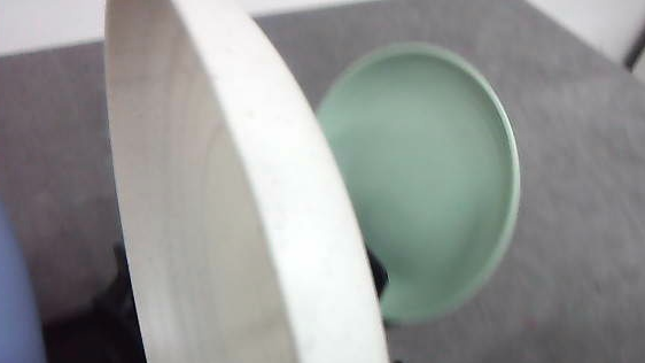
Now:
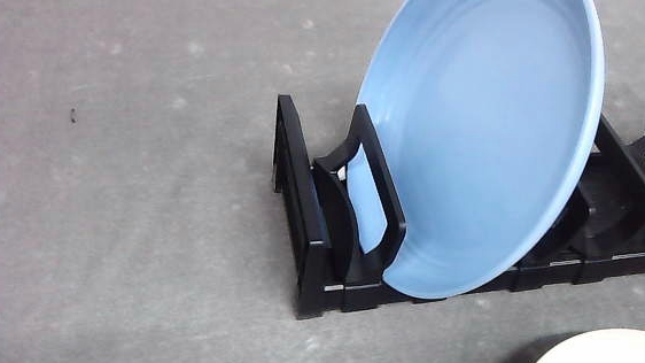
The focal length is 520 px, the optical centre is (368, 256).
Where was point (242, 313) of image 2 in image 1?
out of view
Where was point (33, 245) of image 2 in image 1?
out of view
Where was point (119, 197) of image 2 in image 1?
out of view
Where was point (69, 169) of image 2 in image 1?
out of view
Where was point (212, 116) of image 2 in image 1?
out of view
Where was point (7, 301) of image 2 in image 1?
out of view
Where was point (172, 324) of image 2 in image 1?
out of view
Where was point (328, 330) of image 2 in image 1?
out of view
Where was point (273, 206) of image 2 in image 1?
out of view
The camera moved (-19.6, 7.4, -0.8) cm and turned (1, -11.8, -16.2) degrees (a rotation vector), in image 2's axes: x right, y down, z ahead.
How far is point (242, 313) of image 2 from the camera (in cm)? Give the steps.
Match in image 1: out of view, so can't triangulate
Estimated depth ≈ 32.7 cm
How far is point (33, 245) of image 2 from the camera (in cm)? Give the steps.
Match in image 1: out of view, so can't triangulate
Estimated depth ≈ 32.7 cm
